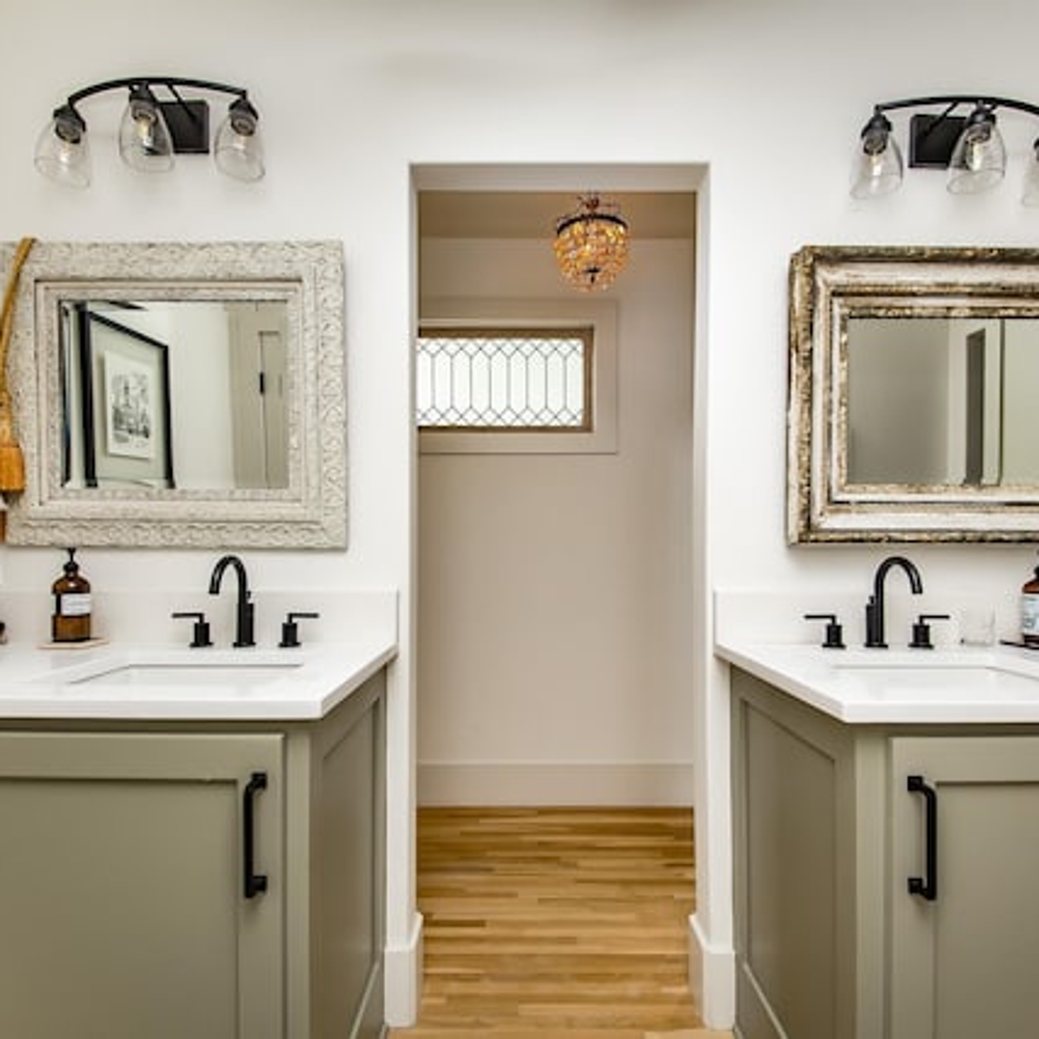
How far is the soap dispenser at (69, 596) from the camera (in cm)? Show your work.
Opposite edges: (72, 548), (72, 643)
True size ≈ 22.2 cm
Apparent size = 643 − 548 = 95 px
Focal length ≈ 750 px
Depth = focal length × true size ÷ apparent size = 750 × 22.2 ÷ 95 = 175.3 cm
